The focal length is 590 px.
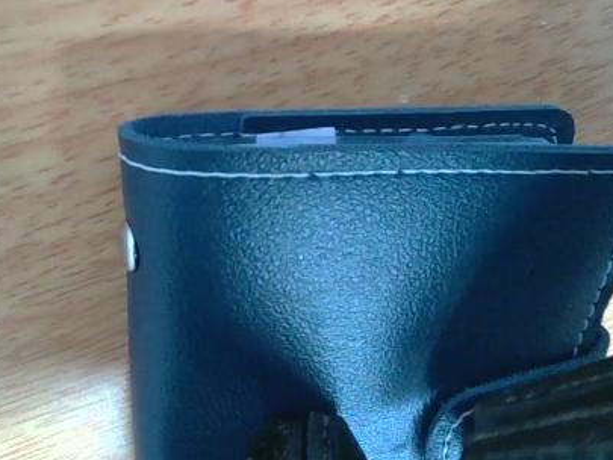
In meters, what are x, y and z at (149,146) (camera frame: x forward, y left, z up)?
(0.069, 0.018, 0.010)

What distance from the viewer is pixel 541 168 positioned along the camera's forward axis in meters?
0.083

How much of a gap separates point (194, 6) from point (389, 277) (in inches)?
1.76

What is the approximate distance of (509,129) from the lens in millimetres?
94

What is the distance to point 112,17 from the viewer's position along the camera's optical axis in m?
0.073

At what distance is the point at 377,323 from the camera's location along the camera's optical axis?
8.7 cm

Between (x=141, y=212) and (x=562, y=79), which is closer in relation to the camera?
(x=141, y=212)

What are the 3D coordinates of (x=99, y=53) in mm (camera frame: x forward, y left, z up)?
(74, 26, 22)

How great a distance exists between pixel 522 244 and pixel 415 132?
23 mm

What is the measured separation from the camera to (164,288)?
0.078 metres

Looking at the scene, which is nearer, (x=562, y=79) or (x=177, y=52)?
(x=177, y=52)

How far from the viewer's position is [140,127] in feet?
0.250

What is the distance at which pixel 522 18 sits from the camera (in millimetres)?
93

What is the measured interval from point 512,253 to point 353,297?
25 millimetres

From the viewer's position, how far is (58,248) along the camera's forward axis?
8.2cm

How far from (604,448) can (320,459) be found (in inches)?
1.38

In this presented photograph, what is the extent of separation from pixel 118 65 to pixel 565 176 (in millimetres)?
63

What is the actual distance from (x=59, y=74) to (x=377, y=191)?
43 mm

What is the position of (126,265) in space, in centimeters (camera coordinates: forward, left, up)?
(8.0, 2.5, -0.5)

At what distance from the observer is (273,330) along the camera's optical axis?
8.3 cm
